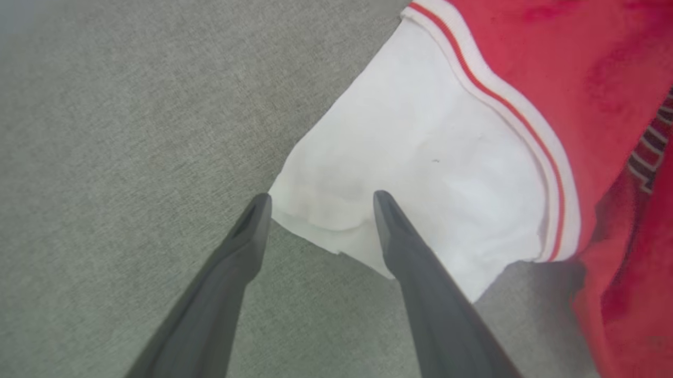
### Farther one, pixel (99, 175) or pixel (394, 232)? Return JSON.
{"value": "pixel (99, 175)"}

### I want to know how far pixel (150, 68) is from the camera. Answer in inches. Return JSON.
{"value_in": 5.4}

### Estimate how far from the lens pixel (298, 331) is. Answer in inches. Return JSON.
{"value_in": 4.9}

